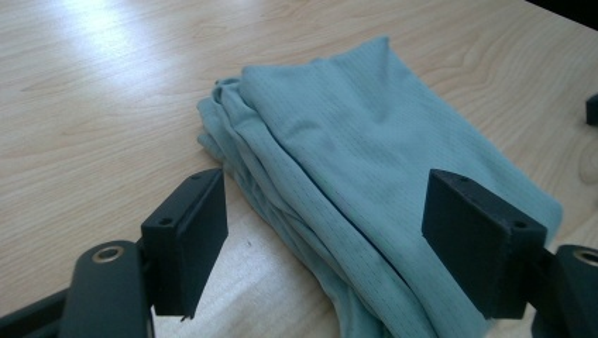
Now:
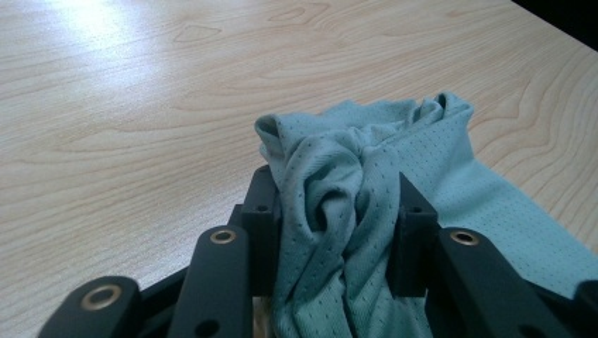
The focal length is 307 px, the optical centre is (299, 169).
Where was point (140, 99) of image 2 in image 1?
[175, 75]
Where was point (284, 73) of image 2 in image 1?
[273, 51]
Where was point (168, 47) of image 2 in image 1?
[190, 41]
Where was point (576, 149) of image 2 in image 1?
[509, 85]
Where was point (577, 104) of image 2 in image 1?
[518, 53]
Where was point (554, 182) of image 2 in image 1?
[485, 107]
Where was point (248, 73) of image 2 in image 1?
[247, 53]
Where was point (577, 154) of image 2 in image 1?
[509, 88]
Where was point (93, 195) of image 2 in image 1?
[153, 129]
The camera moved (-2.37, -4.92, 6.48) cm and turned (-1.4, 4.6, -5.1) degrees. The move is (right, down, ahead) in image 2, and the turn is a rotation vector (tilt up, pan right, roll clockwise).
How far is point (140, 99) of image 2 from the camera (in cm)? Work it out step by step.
Same point in image 1: (175, 75)
Lens distortion: small
Without the rotation = (175, 75) rotated by (1.4, -4.6, 5.1) degrees = (154, 51)
Disparity in y = 51 - 99 = -48 px
Pixels from centre = 51 - 169 = -118 px
Depth = (focal length * move down - pixels from centre * move ahead) / disparity = (307 * (-4.92) - (-118) * 6.48) / (-48) = (-1510.44 - (-764.64)) / (-48) = -745.8 / (-48) = 15.5 cm
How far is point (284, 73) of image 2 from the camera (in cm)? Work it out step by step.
Same point in image 1: (273, 51)
Lens distortion: small
Without the rotation = (273, 51) rotated by (1.4, -4.6, 5.1) degrees = (259, 38)
Disparity in y = 38 - 73 = -35 px
Pixels from centre = 38 - 169 = -131 px
Depth = (focal length * move down - pixels from centre * move ahead) / disparity = (307 * (-4.92) - (-131) * 6.48) / (-35) = (-1510.44 - (-848.88)) / (-35) = -661.56 / (-35) = 18.9 cm
